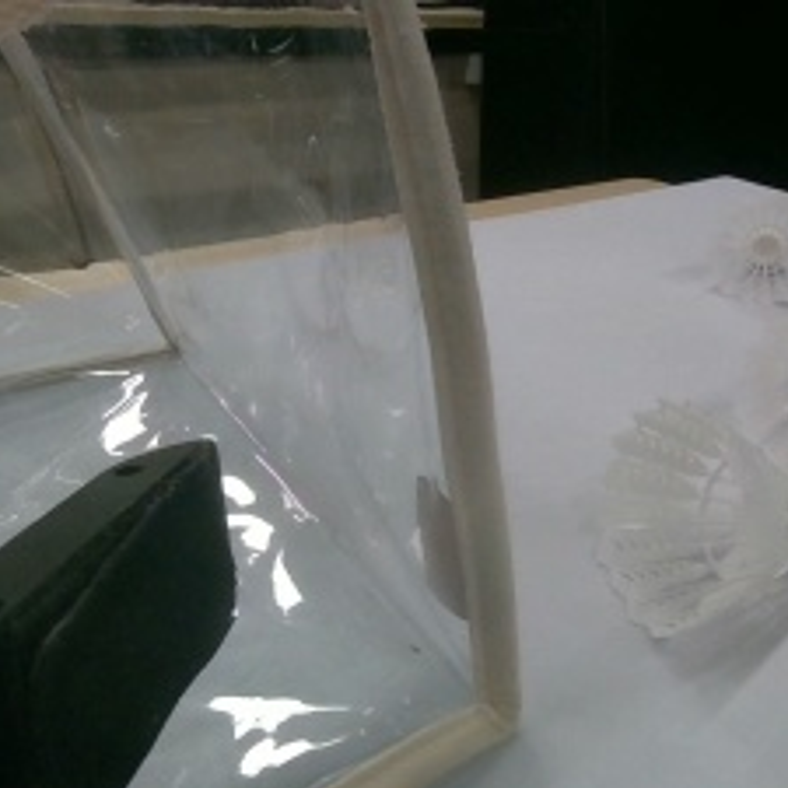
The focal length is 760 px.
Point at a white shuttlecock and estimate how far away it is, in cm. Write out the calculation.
Position in the image: (695, 555)
Opposite edges: (598, 558), (780, 467)
Size in pixels = √((780 − 598)² + (558 − 467)²) = 203 px
True size ≈ 6.2 cm
Distance from the camera = focal length × true size ÷ size in pixels = 760 × 6.2 ÷ 203 = 23.2 cm
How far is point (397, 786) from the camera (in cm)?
15.8
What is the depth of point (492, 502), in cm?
15.2
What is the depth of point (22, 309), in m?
0.359
